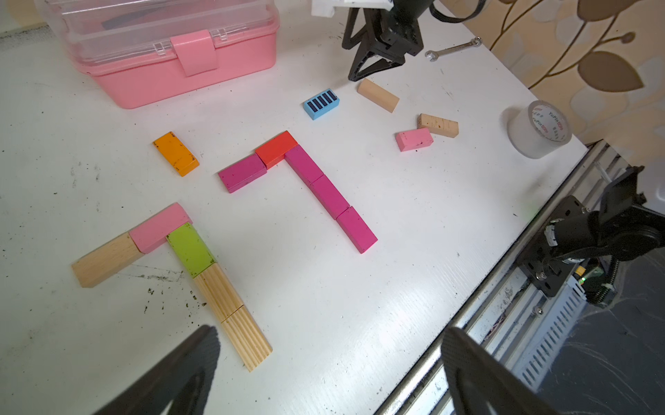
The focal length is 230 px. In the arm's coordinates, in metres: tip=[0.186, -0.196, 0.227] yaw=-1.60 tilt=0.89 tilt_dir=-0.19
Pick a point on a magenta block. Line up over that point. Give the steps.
Magenta block: at (239, 175)
Spot straight below the gripper: (298, 321)
Offset right in the image ≈ -0.093 m
Offset up in the image ≈ 0.173 m
Image right, in the arm's axes = (cos(yaw), sin(yaw)) = (cos(-1.60), sin(-1.60)) = (-0.029, -1.000)
Image up, in the arm's axes = (-sin(yaw), cos(yaw)) = (1.000, -0.029)
Move = offset right × image right + offset up × image up = -0.093 × (-0.029, -1.000) + 0.173 × (1.000, -0.029) = (0.176, 0.088) m
Target = tip + move = (0.186, -0.196) + (0.176, 0.088) = (0.362, -0.108) m
Distance to move = √(0.176² + 0.088²) = 0.197 m
Lined up before moving (within 0.02 m)? 0.197 ≥ 0.02, so no
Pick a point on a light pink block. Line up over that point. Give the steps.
Light pink block: at (149, 234)
Spot straight below the gripper: (298, 321)
Offset right in the image ≈ -0.183 m
Offset up in the image ≈ 0.090 m
Image right, in the arm's axes = (cos(yaw), sin(yaw)) = (cos(-1.60), sin(-1.60)) = (-0.029, -1.000)
Image up, in the arm's axes = (-sin(yaw), cos(yaw)) = (1.000, -0.029)
Move = offset right × image right + offset up × image up = -0.183 × (-0.029, -1.000) + 0.090 × (1.000, -0.029) = (0.095, 0.180) m
Target = tip + move = (0.186, -0.196) + (0.095, 0.180) = (0.281, -0.016) m
Distance to move = √(0.095² + 0.180²) = 0.204 m
Lined up before moving (within 0.02 m)? 0.204 ≥ 0.02, so no
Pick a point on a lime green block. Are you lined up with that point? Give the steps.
Lime green block: at (195, 255)
Spot straight below the gripper: (298, 321)
Offset right in the image ≈ -0.128 m
Offset up in the image ≈ 0.068 m
Image right, in the arm's axes = (cos(yaw), sin(yaw)) = (cos(-1.60), sin(-1.60)) = (-0.029, -1.000)
Image up, in the arm's axes = (-sin(yaw), cos(yaw)) = (1.000, -0.029)
Move = offset right × image right + offset up × image up = -0.128 × (-0.029, -1.000) + 0.068 × (1.000, -0.029) = (0.072, 0.126) m
Target = tip + move = (0.186, -0.196) + (0.072, 0.126) = (0.258, -0.070) m
Distance to move = √(0.072² + 0.126²) = 0.145 m
Lined up (within 0.02 m)? 0.145 ≥ 0.02, so no
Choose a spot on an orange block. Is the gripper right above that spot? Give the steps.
Orange block: at (178, 156)
Spot straight below the gripper: (298, 321)
Offset right in the image ≈ -0.173 m
Offset up in the image ≈ 0.191 m
Image right, in the arm's axes = (cos(yaw), sin(yaw)) = (cos(-1.60), sin(-1.60)) = (-0.029, -1.000)
Image up, in the arm's axes = (-sin(yaw), cos(yaw)) = (1.000, -0.029)
Move = offset right × image right + offset up × image up = -0.173 × (-0.029, -1.000) + 0.191 × (1.000, -0.029) = (0.196, 0.167) m
Target = tip + move = (0.186, -0.196) + (0.196, 0.167) = (0.382, -0.029) m
Distance to move = √(0.196² + 0.167²) = 0.257 m
Lined up (within 0.02 m)? 0.257 ≥ 0.02, so no
